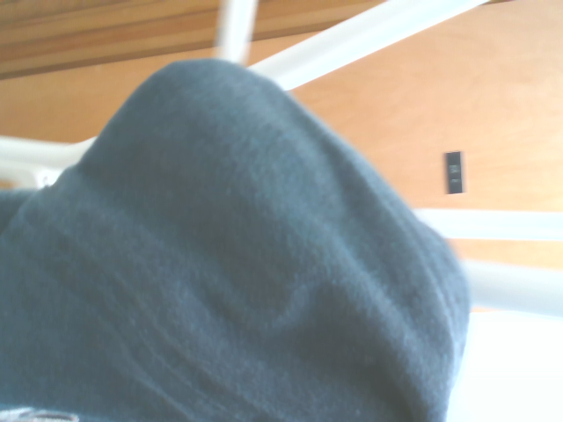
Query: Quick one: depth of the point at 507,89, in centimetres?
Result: 149.5 centimetres
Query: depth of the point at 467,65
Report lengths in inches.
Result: 58.5 inches
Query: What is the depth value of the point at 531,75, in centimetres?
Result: 147.8 centimetres
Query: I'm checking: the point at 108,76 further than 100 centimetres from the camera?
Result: yes
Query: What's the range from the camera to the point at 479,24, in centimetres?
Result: 145.6 centimetres
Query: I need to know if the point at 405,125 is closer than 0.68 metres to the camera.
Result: no
